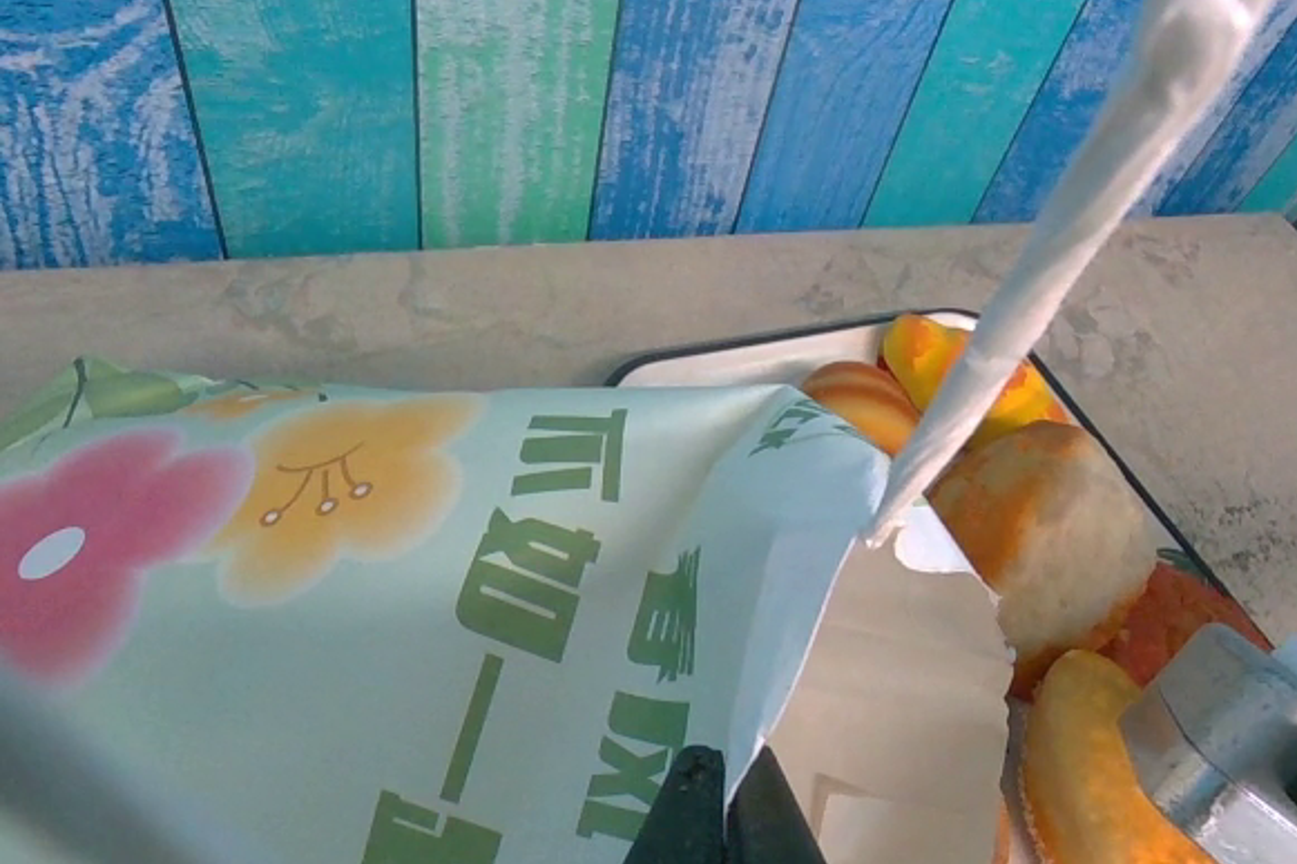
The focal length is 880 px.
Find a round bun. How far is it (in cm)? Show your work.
Position in the image: (1039, 510)
Edge pixels: (1007, 433), (1097, 647)
Span in pixels = sqrt((1097 - 1007)^2 + (647 - 433)^2) = 232 px
Real span: about 9.7 cm
Distance = focal length * real span / span in pixels = 880 * 9.7 / 232 = 36.8 cm
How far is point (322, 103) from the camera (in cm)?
39.8
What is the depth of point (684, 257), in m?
0.50
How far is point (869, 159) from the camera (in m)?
0.55
